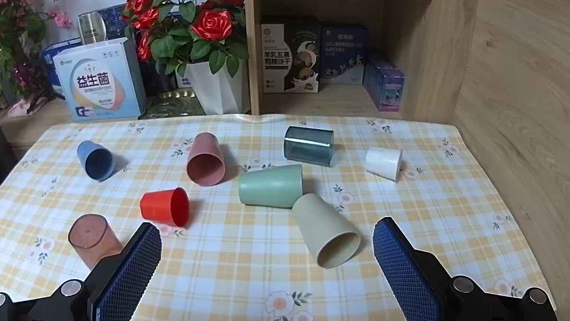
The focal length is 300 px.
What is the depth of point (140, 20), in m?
0.525
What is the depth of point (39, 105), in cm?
95.0
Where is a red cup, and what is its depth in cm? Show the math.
Location: (169, 207)
Edge pixels: (164, 190), (164, 223)
Size in pixels = 223 - 190 = 33 px
Actual size: about 5.0 cm
Depth = focal length * actual size / size in pixels = 300 * 5.0 / 33 = 45.5 cm
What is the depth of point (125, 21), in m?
0.756
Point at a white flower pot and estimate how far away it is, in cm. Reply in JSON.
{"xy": [220, 93], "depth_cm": 68.8}
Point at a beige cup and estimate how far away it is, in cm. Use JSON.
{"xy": [331, 237], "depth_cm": 35.6}
